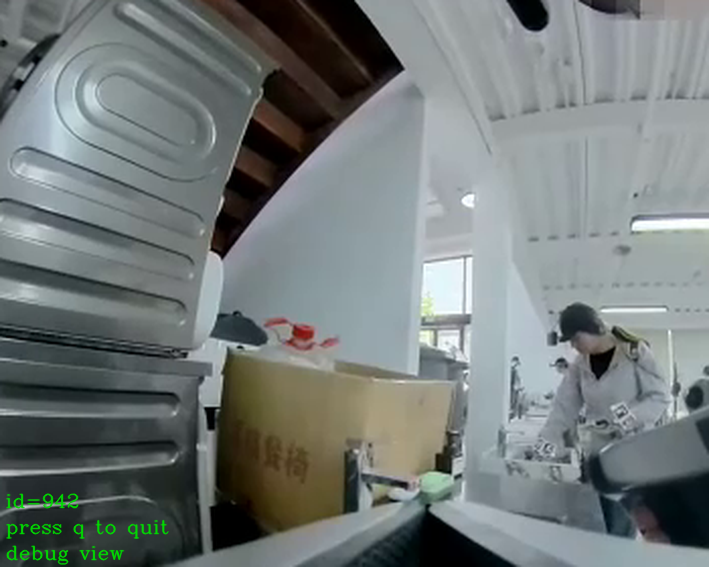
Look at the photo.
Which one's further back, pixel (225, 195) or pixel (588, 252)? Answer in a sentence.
Of pixel (225, 195) and pixel (588, 252), the more distant from the viewpoint is pixel (588, 252).
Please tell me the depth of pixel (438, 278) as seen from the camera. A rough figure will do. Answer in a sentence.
From the viewpoint of this photo, pixel (438, 278) is 4.3 meters away.
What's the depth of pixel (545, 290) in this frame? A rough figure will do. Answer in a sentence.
The distance between the camera and pixel (545, 290) comes out to 4.5 meters.
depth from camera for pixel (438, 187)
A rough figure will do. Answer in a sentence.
The estimated depth of pixel (438, 187) from the camera is 2.9 meters.
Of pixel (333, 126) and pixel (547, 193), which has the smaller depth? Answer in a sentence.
Comparing pixel (333, 126) and pixel (547, 193), the smaller distance from the camera belongs to pixel (333, 126).
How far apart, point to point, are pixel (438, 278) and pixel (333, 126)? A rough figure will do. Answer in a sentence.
The distance from pixel (438, 278) to pixel (333, 126) is 3.0 meters.
